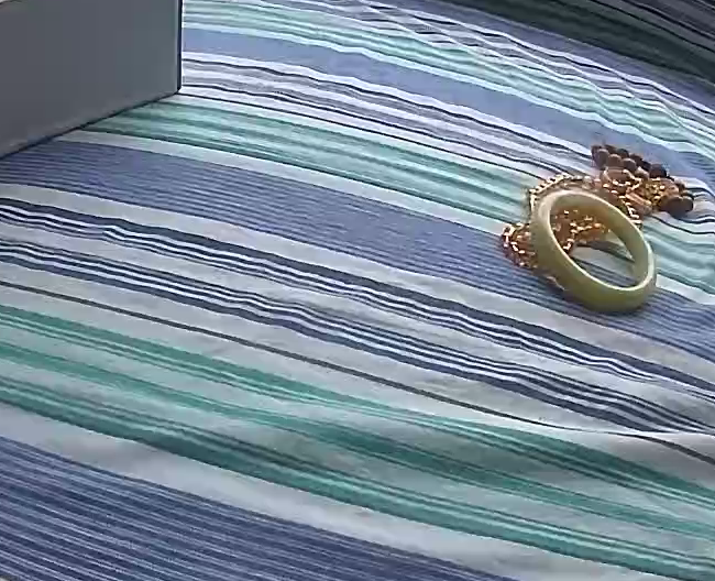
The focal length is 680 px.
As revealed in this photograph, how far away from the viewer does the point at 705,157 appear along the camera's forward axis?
0.51 m

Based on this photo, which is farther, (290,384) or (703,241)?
(703,241)

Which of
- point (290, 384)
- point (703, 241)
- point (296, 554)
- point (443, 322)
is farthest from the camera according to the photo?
point (703, 241)

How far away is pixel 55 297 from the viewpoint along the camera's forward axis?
285mm

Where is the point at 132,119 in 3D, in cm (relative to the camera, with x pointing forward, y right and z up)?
(40.9, -14.0, 11.4)

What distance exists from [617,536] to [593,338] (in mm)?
108

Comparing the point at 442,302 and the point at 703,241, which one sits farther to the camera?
the point at 703,241

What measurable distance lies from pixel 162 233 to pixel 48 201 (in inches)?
2.78

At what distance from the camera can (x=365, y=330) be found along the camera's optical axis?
0.977 ft

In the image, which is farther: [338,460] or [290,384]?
[290,384]

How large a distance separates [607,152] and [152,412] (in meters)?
0.36

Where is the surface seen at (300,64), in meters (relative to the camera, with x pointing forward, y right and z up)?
(0.498, -0.040, 0.174)

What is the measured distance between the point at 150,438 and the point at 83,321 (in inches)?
2.83

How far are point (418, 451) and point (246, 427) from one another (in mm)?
65

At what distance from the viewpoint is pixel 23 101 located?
1.156 ft

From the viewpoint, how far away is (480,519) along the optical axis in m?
0.23

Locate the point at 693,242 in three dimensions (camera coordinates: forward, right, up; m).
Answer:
(0.409, 0.221, 0.039)

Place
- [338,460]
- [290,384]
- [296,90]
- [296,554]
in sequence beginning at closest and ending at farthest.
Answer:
[296,554], [338,460], [290,384], [296,90]

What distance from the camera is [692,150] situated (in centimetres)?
51.5

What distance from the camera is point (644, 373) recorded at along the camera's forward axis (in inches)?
12.16

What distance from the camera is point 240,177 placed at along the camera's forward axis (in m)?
0.37

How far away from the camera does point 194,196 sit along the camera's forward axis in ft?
1.15

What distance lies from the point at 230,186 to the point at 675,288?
26.0cm
